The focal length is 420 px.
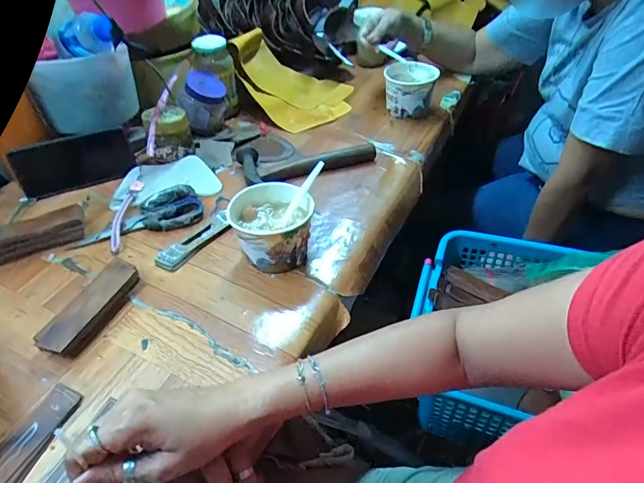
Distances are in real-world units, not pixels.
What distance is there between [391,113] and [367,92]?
13.5cm

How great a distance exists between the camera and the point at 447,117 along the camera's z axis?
809mm

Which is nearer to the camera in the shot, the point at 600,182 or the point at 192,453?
the point at 192,453

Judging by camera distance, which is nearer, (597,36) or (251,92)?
(597,36)

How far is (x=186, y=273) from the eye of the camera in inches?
20.73

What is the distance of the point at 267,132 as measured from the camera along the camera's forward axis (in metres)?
0.78

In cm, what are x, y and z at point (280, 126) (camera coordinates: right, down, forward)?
(-7.9, -21.8, 79.8)

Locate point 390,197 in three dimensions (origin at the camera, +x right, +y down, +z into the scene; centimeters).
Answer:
(10.3, -6.6, 63.4)

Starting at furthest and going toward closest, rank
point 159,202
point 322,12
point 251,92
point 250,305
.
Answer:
1. point 322,12
2. point 251,92
3. point 159,202
4. point 250,305

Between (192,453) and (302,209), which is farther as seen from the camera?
(302,209)

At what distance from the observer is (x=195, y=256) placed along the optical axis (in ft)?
1.80

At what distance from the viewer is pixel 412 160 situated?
2.308 feet

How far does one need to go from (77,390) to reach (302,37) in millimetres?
824

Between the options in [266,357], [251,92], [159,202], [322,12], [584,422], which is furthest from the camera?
[322,12]

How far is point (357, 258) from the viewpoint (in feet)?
1.78

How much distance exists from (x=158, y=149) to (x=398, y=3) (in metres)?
1.02

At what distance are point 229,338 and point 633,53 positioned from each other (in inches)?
24.36

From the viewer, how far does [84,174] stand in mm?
1089

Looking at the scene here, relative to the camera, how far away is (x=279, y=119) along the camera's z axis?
805 millimetres

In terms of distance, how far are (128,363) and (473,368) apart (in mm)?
340

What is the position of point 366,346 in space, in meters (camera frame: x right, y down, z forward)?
(0.040, 0.094, 0.381)

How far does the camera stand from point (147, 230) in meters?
0.59

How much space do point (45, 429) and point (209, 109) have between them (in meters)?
0.55
